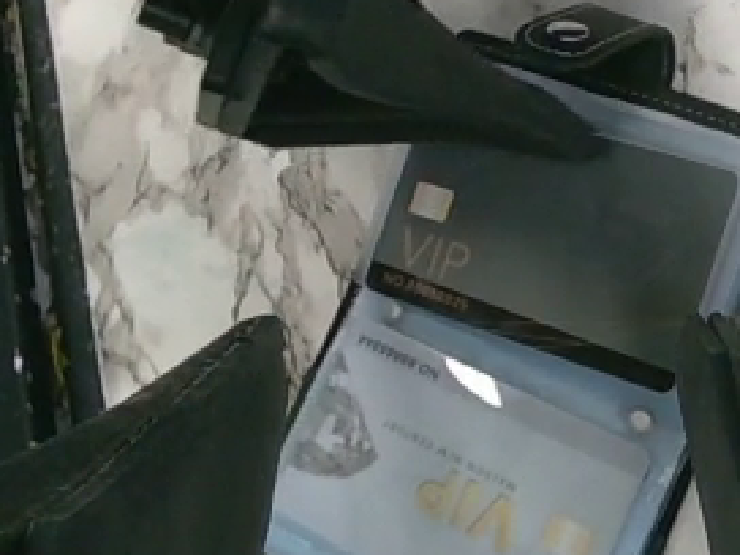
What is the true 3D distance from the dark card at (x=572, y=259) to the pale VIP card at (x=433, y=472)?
2.5 inches.
